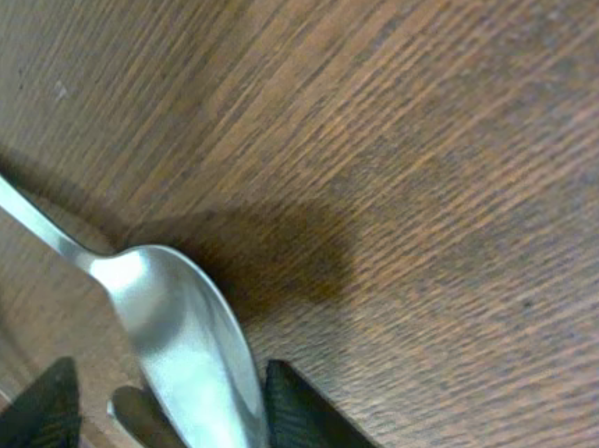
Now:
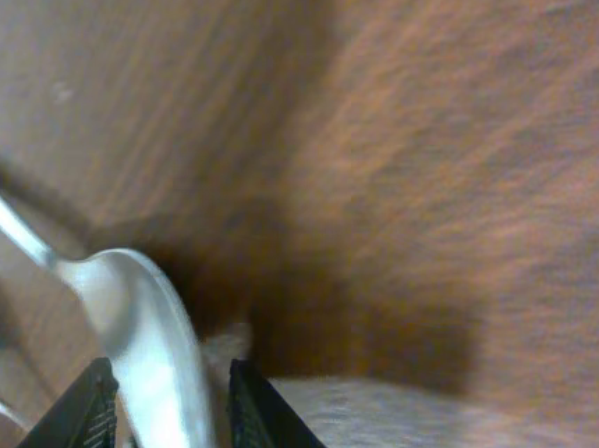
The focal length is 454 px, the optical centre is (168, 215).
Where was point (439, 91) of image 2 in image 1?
[380, 123]
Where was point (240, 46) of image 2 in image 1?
[228, 70]
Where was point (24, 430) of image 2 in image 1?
[2, 400]
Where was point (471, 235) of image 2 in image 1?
[397, 233]
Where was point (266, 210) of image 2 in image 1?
[241, 206]
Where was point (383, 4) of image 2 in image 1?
[344, 53]
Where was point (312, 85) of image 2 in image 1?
[285, 108]
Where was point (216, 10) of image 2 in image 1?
[210, 38]
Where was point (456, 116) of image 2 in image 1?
[391, 143]
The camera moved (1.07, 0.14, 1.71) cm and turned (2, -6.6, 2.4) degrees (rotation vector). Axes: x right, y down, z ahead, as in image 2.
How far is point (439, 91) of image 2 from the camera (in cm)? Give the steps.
In image 1: (380, 123)
Lens distortion: small
With the camera's turn undone = (380, 123) rotated by (-2, 6.6, -2.4) degrees = (442, 124)
Shift in y = 124 - 91 = 33 px
Pixels from centre = 124 - 215 = -91 px
Depth = (focal length · move down - pixels from centre · move ahead) / shift = (454 · 0.14 - (-91) · 1.71) / 33 = (63.56 - (-155.61)) / 33 = 219.17 / 33 = 6.6 cm
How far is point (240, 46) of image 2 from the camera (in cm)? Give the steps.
In image 1: (228, 70)
Lens distortion: small
With the camera's turn undone = (228, 70) rotated by (-2, 6.6, -2.4) degrees = (275, 81)
Shift in x = 275 - 240 = 35 px
Pixels from centre = 275 - 168 = 107 px
Depth = (focal length · move right - pixels from centre · move ahead) / shift = (454 · 1.07 - 107 · 1.71) / 35 = (485.78 - 182.97) / 35 = 302.81 / 35 = 8.7 cm
